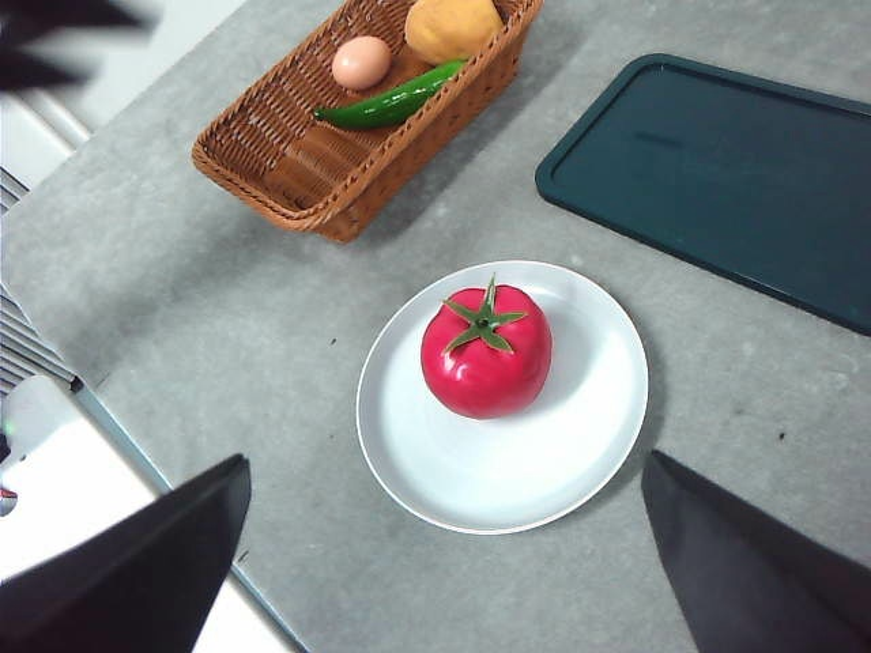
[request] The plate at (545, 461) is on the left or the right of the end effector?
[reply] Right, that's it.
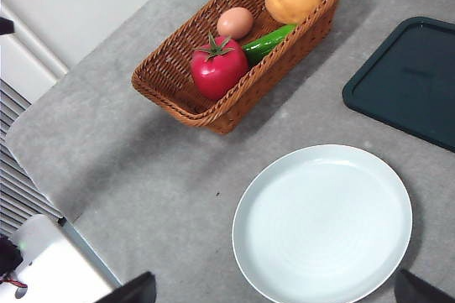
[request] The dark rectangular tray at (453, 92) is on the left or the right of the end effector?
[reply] Right, that's it.
